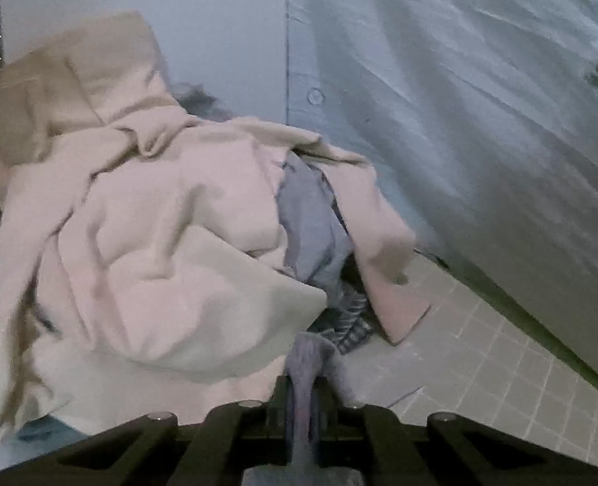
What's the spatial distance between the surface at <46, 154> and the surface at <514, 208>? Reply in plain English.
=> They're about 48.3 cm apart.
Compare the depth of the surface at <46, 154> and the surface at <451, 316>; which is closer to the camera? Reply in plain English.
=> Looks like the surface at <46, 154>.
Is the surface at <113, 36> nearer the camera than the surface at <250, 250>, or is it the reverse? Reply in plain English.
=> The surface at <250, 250> is nearer the lens.
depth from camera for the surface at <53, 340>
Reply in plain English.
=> Its depth is about 23.2 cm.
